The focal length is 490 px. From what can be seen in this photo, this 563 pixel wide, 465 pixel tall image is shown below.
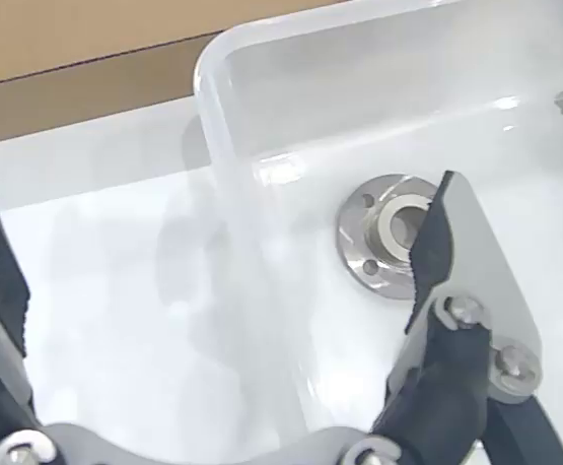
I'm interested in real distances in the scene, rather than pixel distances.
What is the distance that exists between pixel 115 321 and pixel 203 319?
4.2cm

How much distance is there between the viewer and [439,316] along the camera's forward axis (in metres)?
0.09

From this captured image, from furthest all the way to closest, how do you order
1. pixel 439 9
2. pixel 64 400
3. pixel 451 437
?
pixel 64 400
pixel 439 9
pixel 451 437

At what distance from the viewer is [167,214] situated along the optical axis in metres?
0.24

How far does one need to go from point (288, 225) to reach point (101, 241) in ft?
0.30

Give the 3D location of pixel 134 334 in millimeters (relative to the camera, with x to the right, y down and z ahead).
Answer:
(-68, 48, 227)

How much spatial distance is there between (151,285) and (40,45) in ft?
0.49

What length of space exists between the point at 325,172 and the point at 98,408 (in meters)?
0.15

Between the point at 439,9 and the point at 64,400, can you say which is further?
the point at 64,400

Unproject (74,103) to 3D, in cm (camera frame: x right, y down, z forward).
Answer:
(-9.8, -6.1, 21.6)

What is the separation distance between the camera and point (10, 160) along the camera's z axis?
9.18 inches

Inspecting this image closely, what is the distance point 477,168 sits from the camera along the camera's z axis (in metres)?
0.25

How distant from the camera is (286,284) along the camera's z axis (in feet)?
0.77

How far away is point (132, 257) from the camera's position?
23.2 centimetres

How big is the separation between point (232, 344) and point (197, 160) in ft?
0.29

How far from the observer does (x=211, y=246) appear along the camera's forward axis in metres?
0.23

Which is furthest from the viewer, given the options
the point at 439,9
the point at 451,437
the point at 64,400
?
the point at 64,400

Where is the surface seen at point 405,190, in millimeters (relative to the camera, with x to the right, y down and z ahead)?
(56, -20, 237)

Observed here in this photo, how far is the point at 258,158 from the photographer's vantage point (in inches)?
9.49

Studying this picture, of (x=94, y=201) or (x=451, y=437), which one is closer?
(x=451, y=437)

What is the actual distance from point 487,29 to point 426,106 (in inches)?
2.33

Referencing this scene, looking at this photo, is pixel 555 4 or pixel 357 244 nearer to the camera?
pixel 555 4

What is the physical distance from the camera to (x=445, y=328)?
0.301ft
